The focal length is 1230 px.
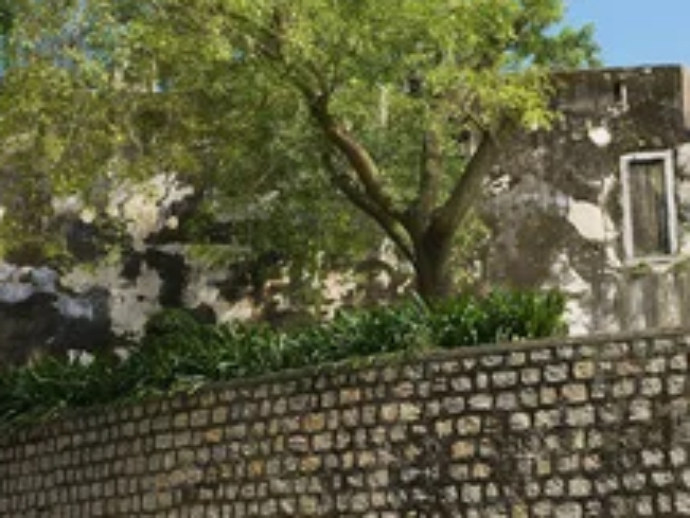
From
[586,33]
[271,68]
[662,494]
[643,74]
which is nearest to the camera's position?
[662,494]

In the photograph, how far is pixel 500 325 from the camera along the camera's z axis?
1307 cm

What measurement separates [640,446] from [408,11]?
5.41 meters

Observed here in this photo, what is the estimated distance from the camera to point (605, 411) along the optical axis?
12003 mm

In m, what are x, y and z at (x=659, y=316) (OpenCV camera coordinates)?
(4.57, 0.84, 17.83)

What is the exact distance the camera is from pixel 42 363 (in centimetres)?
1702

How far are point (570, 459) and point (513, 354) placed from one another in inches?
49.6

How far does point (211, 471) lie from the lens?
13903mm

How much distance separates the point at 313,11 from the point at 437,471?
5.27 m

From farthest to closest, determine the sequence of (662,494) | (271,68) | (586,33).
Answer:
(586,33) → (271,68) → (662,494)

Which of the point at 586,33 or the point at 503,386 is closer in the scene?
the point at 503,386

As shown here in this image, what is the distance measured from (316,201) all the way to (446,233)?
7.67 feet

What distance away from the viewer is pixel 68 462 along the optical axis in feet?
50.3

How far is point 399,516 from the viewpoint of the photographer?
41.1ft

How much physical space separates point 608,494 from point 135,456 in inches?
230

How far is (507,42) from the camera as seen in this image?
17034 millimetres

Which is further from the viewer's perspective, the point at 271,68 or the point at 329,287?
the point at 329,287

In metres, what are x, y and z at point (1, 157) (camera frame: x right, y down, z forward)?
(-4.73, -1.37, 17.31)

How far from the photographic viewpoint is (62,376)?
16.2 meters

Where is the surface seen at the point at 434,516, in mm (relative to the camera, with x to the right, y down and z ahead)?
(910, 2632, 12374)

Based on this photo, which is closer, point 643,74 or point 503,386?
point 503,386

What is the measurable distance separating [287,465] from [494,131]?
17.1ft

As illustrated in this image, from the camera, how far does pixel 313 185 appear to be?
17401 mm
